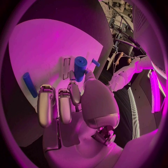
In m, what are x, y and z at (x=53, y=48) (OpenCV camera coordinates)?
(-0.062, -0.059, 0.078)

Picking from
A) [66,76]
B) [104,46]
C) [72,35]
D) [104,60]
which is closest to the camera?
[72,35]

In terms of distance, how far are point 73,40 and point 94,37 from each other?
112mm

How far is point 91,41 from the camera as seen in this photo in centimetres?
15.6

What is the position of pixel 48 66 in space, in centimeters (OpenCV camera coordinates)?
(-7.8, -3.3, 8.8)

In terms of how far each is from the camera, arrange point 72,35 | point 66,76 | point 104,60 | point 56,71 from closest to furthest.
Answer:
point 72,35 < point 56,71 < point 66,76 < point 104,60

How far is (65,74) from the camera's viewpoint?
133 mm

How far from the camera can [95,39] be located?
0.170 meters

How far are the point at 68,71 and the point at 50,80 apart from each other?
55 millimetres

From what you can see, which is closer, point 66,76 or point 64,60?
point 64,60

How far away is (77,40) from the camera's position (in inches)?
4.39

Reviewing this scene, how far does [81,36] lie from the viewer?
0.112 meters

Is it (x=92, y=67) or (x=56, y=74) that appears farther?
(x=92, y=67)

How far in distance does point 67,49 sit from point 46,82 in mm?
88

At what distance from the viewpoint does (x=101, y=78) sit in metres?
1.624

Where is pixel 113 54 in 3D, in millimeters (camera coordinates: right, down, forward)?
(1033, -796, 1286)

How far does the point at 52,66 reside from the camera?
96mm

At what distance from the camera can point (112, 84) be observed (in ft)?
1.033

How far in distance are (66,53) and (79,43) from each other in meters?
0.046

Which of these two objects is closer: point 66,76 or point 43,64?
point 43,64

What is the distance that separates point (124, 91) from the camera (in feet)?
6.119

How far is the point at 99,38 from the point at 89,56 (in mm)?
96
